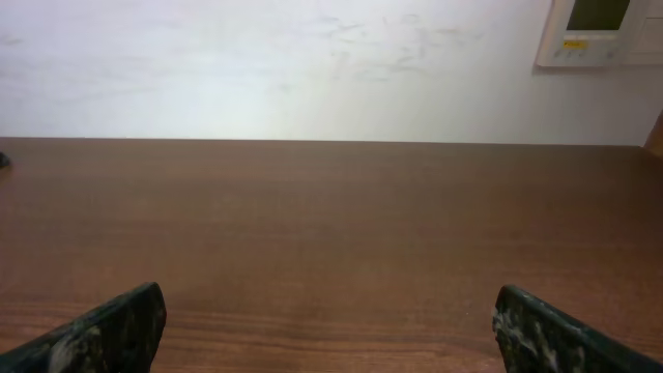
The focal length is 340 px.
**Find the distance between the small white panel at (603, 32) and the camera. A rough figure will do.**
21 in

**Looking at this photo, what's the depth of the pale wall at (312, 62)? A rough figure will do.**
22 in

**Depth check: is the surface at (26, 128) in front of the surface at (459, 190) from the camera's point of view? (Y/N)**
N

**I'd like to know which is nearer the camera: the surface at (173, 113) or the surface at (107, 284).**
The surface at (107, 284)

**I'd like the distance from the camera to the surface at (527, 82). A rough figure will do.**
23 in

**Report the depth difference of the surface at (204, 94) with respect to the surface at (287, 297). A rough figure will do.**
11 in

